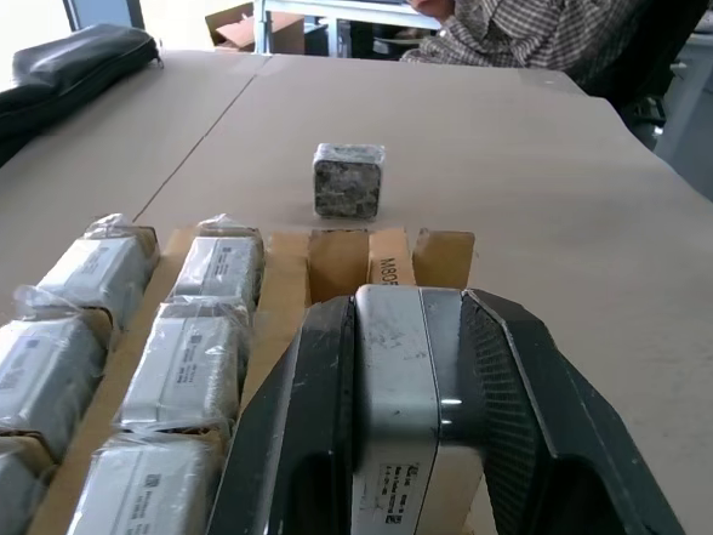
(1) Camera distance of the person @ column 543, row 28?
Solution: It's roughly 0.760 m from the lens.
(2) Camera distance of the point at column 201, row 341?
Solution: It's roughly 0.138 m from the lens.
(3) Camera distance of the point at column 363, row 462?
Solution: It's roughly 0.076 m from the lens.
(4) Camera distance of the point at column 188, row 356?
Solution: It's roughly 0.133 m from the lens.
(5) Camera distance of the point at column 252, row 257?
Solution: It's roughly 0.180 m from the lens.
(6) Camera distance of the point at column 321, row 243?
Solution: It's roughly 0.198 m from the lens.
